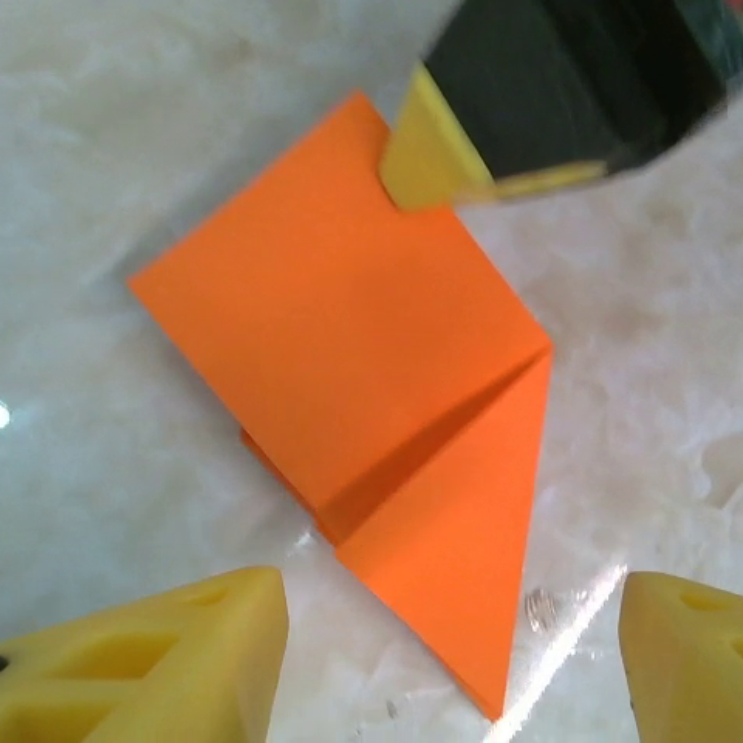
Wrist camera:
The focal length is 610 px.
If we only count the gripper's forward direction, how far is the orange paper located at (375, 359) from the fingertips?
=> Approximately 0.103 meters.
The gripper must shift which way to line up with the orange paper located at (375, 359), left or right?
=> From what I can see, left.
